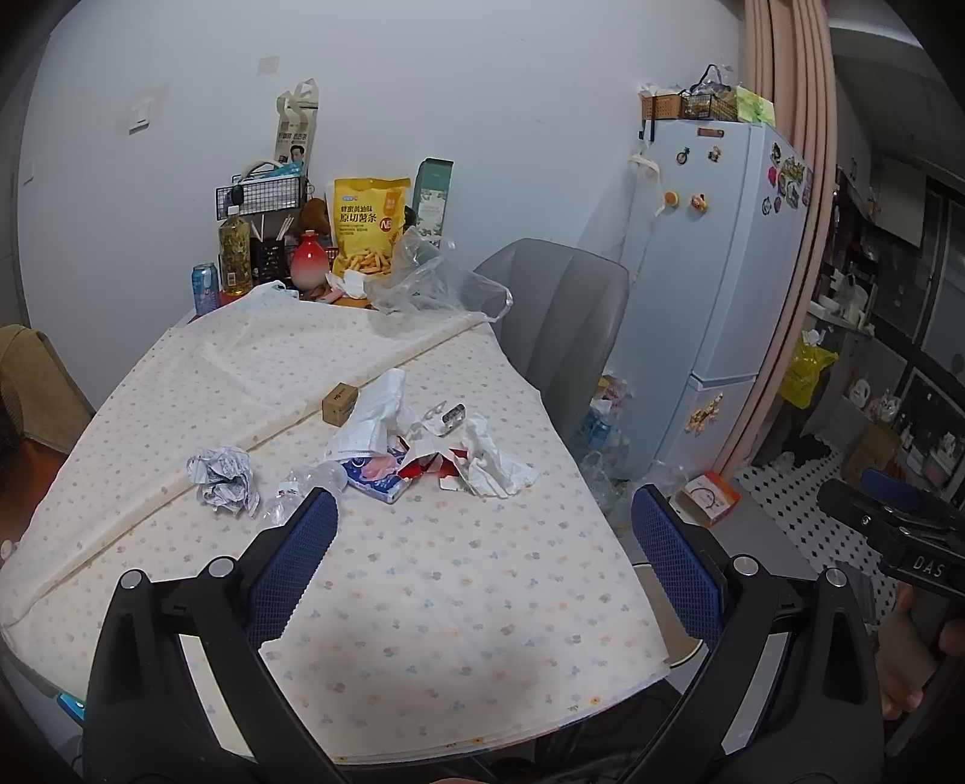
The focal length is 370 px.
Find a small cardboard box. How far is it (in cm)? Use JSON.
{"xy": [339, 404], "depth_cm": 40.5}
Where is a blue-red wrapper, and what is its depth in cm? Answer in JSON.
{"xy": [389, 482], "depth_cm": 33.1}
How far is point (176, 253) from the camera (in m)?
0.84
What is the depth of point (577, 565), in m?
0.30
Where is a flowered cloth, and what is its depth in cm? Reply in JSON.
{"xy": [459, 591], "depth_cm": 26.3}
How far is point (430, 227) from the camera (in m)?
1.03
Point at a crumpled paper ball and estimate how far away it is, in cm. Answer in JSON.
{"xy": [222, 480], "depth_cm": 26.9}
